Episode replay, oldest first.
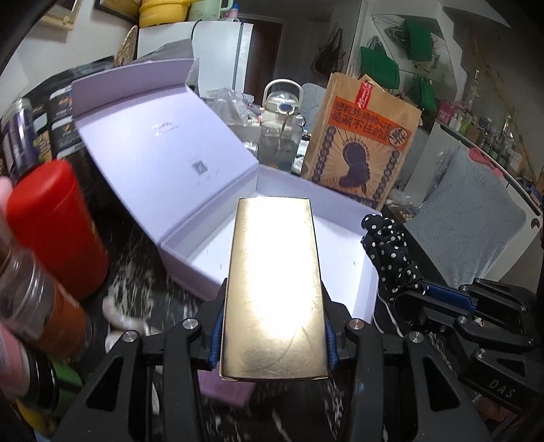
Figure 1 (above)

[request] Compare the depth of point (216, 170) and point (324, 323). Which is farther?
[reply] Out of point (216, 170) and point (324, 323), the one further from the camera is point (216, 170).
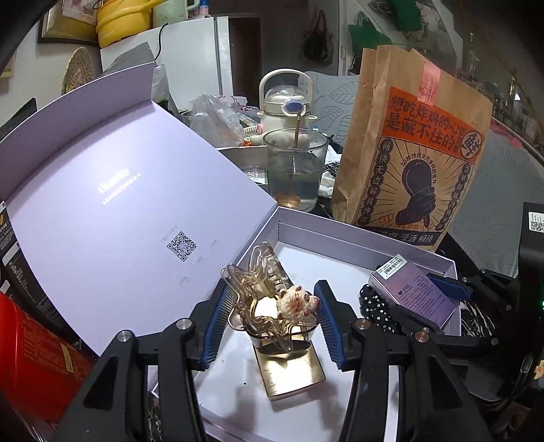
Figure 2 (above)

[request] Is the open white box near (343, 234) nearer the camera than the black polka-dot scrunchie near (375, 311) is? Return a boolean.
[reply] false
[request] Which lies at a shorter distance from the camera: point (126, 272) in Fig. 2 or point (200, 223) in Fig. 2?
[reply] Between point (200, 223) in Fig. 2 and point (126, 272) in Fig. 2, the nearer to the camera turns out to be point (126, 272) in Fig. 2.
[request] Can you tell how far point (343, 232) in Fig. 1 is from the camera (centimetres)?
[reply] Seen from the camera, point (343, 232) in Fig. 1 lies at a depth of 33.1 centimeters.
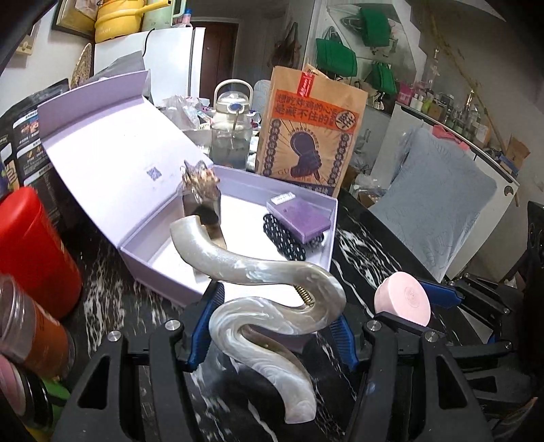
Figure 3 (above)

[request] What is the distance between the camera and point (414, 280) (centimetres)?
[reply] The camera is separated from point (414, 280) by 13.4 centimeters.
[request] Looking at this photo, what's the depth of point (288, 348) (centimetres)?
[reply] Point (288, 348) appears at a camera distance of 19.3 centimeters.
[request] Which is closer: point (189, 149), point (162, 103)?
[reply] Out of point (189, 149) and point (162, 103), closest to the camera is point (189, 149).
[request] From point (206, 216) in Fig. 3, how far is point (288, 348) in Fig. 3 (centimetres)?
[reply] Point (206, 216) in Fig. 3 and point (288, 348) in Fig. 3 sit about 17.1 centimeters from each other.
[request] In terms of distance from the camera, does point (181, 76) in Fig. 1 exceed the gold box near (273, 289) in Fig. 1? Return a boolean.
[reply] true
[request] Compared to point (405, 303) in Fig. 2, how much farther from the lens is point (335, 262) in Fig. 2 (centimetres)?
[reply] The offset in depth of point (335, 262) in Fig. 2 relative to point (405, 303) in Fig. 2 is 9.0 centimeters.
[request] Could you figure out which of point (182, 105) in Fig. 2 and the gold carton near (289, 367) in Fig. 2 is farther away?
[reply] Checking point (182, 105) in Fig. 2 against the gold carton near (289, 367) in Fig. 2, the farther from the camera turns out to be point (182, 105) in Fig. 2.
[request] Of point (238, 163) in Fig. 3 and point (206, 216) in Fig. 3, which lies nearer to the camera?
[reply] Between point (238, 163) in Fig. 3 and point (206, 216) in Fig. 3, the one closer to the camera is point (206, 216) in Fig. 3.
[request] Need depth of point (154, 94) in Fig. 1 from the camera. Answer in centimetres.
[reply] The estimated depth of point (154, 94) in Fig. 1 from the camera is 24.5 centimeters.
